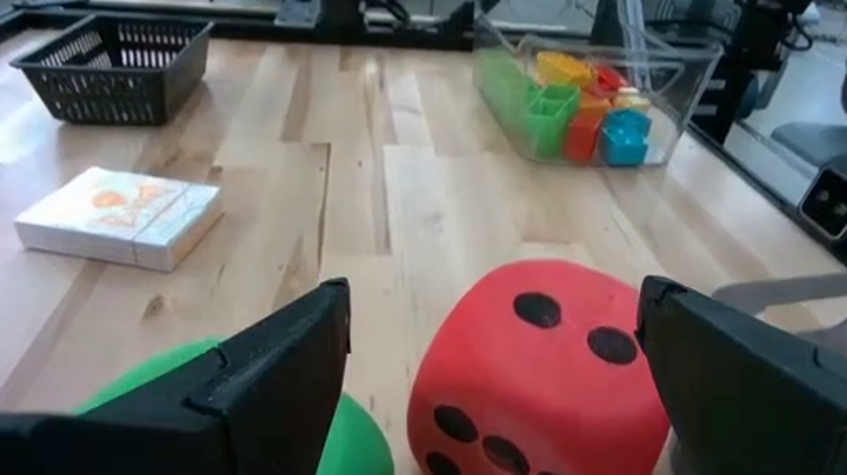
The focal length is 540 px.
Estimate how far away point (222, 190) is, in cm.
38.4
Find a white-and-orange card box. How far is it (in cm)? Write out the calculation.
Pixel: (120, 217)
Endpoints: (35, 204), (206, 231)
Span in the image = sqrt((206 - 35)**2 + (231 - 204)**2) = 173 px
Physical span ~ 9.7 cm
Distance from the camera = focal length * physical span / span in the image = 540 * 9.7 / 173 = 30.3 cm
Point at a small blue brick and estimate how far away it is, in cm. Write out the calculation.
Pixel: (624, 147)
Endpoints: (599, 146), (647, 146)
Span in the image = 647 - 599 = 48 px
Physical span ~ 4.2 cm
Distance from the camera = focal length * physical span / span in the image = 540 * 4.2 / 48 = 47.2 cm
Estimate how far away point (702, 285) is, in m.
0.347
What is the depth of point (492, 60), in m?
0.550
